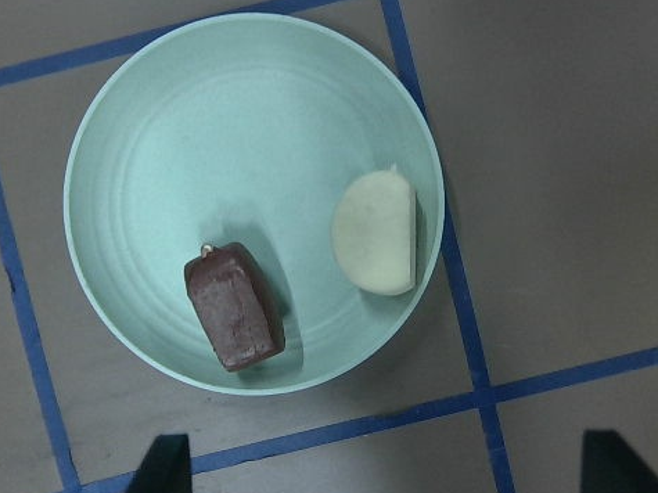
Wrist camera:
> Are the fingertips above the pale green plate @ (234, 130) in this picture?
No.
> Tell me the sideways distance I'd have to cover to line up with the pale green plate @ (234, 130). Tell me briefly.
Best guess: 6.7 centimetres to the left.
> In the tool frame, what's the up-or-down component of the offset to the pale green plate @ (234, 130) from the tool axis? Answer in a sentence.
Moving 8.4 centimetres up aligns it.
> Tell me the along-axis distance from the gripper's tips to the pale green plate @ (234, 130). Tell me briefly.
Close to 20.7 centimetres.
